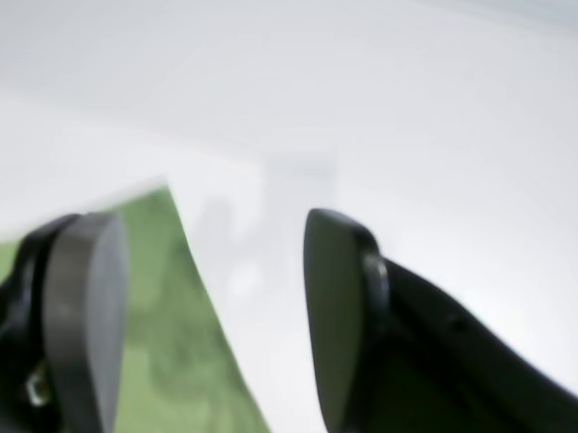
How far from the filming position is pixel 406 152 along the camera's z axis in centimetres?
34.5

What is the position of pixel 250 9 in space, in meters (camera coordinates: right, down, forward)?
(-0.026, -0.129, 0.354)

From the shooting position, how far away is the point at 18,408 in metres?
0.079

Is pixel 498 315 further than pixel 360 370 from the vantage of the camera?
Yes

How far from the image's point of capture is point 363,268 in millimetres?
89

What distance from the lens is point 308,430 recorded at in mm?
269

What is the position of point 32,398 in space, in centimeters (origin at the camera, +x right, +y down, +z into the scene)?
(-4.3, 3.0, 8.2)

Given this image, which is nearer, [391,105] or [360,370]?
[360,370]

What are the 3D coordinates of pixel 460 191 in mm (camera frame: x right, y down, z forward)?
(100, -14, 344)

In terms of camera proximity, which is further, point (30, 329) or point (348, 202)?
point (348, 202)

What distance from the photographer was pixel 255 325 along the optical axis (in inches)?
11.06

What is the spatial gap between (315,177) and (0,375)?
0.853 ft

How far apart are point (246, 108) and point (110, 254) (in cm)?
24.0

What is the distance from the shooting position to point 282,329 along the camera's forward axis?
0.285 metres

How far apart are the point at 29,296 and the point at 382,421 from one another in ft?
0.203

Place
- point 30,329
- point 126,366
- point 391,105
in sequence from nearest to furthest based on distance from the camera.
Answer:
point 30,329, point 126,366, point 391,105

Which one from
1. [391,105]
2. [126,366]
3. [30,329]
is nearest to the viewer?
[30,329]

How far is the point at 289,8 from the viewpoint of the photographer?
1.184 feet

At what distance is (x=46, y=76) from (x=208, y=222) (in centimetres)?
13.0

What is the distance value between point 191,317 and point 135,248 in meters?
0.047

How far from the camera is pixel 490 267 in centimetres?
33.0

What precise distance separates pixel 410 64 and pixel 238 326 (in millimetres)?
204

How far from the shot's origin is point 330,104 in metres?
0.343
